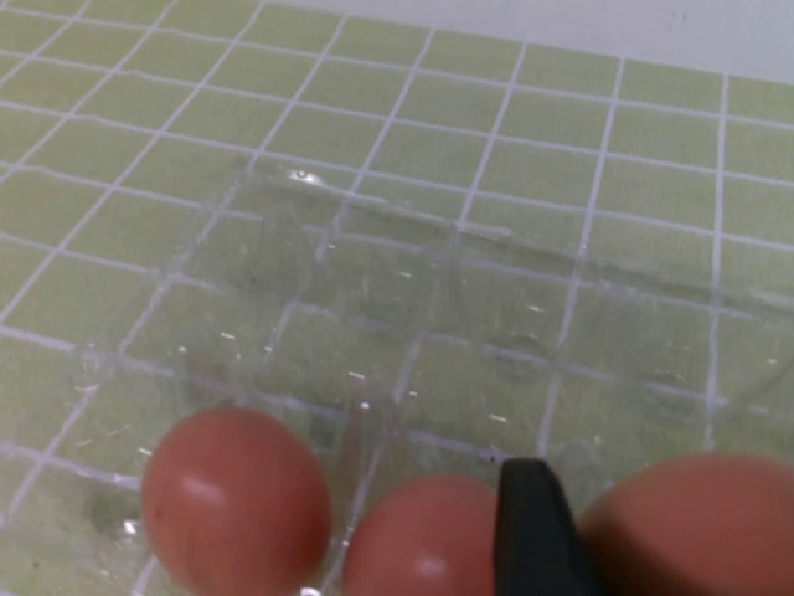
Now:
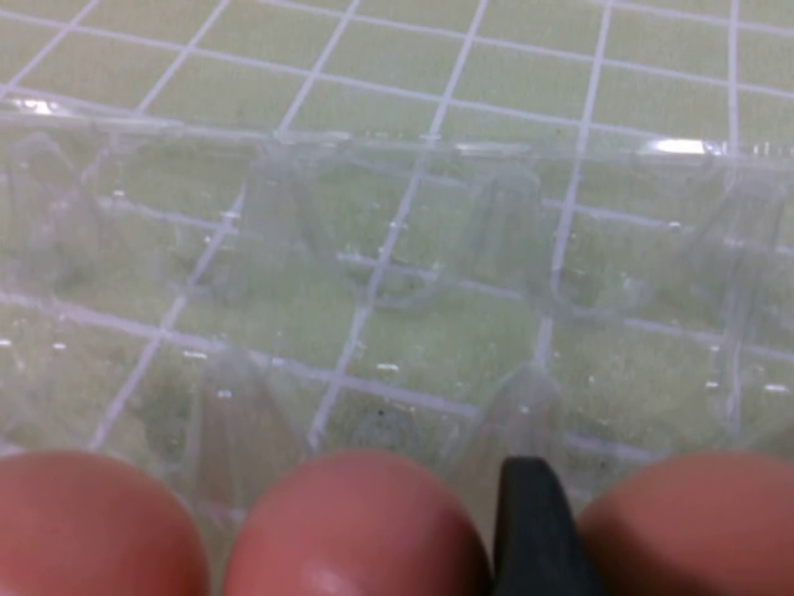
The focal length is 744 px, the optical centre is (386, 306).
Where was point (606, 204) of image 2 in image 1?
[607, 279]
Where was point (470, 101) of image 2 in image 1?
[493, 191]
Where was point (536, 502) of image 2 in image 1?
on the gripper
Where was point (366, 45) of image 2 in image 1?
[405, 145]
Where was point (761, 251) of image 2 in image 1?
[740, 318]
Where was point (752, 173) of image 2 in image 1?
[735, 250]
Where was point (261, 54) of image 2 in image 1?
[318, 155]
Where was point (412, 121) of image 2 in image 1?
[444, 209]
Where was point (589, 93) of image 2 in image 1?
[595, 183]
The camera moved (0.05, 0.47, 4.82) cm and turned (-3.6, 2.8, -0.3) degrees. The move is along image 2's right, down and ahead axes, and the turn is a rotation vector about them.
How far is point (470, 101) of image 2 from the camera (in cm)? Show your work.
In image 1: (493, 191)
Lens distortion: small
Without the rotation = (493, 191) rotated by (3.6, -2.8, 0.3) degrees = (458, 144)
Parallax in y = 144 − 101 = 43 px
Pixels from centre = 144 − 306 = -162 px
Depth = (focal length × move down − pixels from centre × move ahead) / parallax = (744 × 0.47 − (-162) × 4.82) / 43 = (349.68 − (-780.84)) / 43 = 1130.52 / 43 = 26.3 cm
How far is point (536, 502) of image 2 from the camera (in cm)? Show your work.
In image 1: it moves with the camera, so can't triangulate
Depth by eye ≈ 9.9 cm
